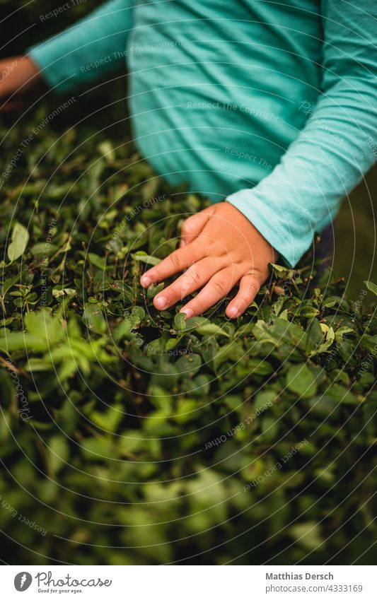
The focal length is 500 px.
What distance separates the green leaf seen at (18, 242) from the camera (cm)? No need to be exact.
Its depth is about 46 cm.
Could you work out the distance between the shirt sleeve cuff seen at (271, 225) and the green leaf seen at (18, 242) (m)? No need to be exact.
0.23 m or so.
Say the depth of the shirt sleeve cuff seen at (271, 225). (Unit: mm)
Around 461 mm.
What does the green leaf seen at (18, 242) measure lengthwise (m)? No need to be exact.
close to 0.03 m
